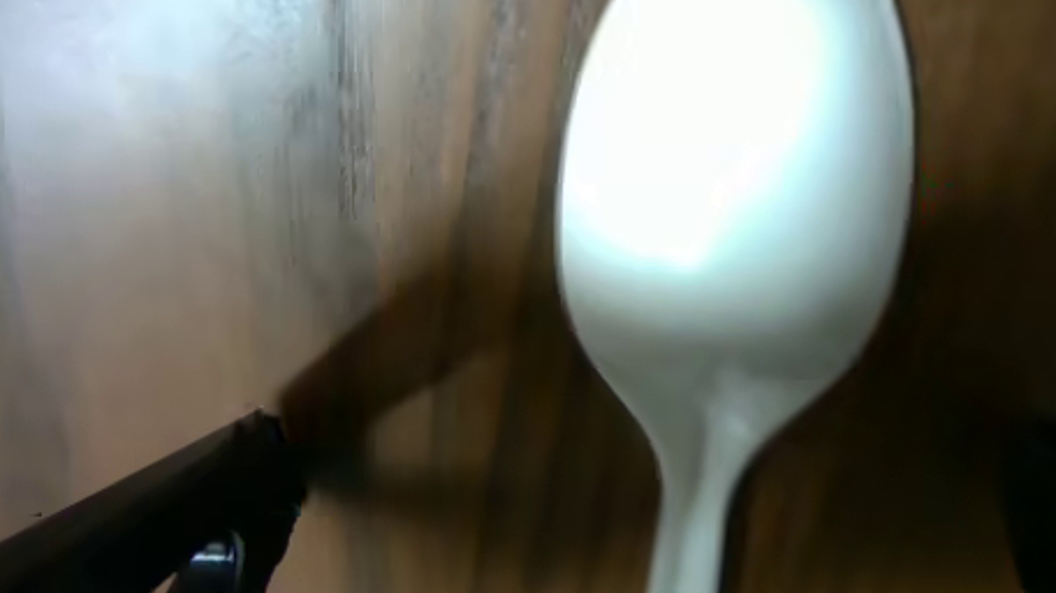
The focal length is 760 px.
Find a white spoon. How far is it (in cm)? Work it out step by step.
Position in the image: (730, 216)
Endpoints: (556, 235), (906, 235)
Size in pixels = 906 - 556 = 350 px
Physical size: about 4.1 cm
Depth = focal length * physical size / size in pixels = 760 * 4.1 / 350 = 8.9 cm
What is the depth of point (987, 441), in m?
0.100
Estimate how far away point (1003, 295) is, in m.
0.092
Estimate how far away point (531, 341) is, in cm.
9.4
